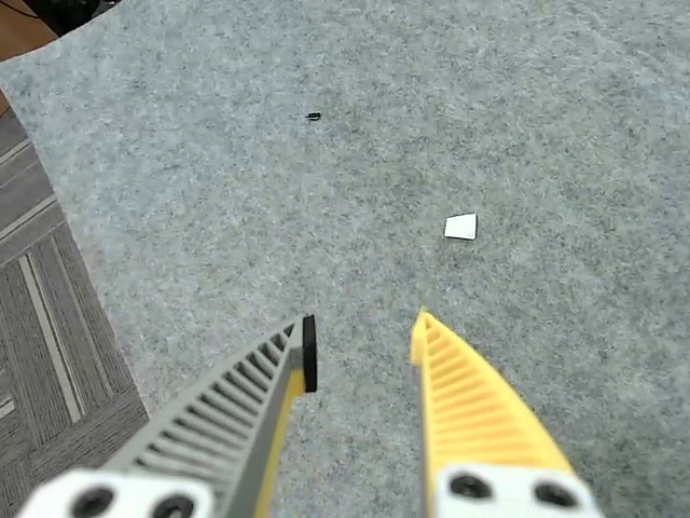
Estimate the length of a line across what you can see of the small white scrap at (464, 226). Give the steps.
True size ≈ 1.5 cm
Opposite edges: (444, 226), (477, 226)
Size in the image = 477 - 444 = 33 px
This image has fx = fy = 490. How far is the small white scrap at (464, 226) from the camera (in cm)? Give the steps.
Distance = focal length * true size / size in the image = 490 * 1.5 / 33 = 22.3 cm
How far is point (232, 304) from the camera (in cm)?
24.8
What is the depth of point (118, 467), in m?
0.078
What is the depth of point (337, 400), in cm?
21.9
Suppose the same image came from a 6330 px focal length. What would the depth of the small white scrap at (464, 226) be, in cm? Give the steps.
Distance = focal length * true size / size in the image = 6330 * 1.5 / 33 = 287.7 cm
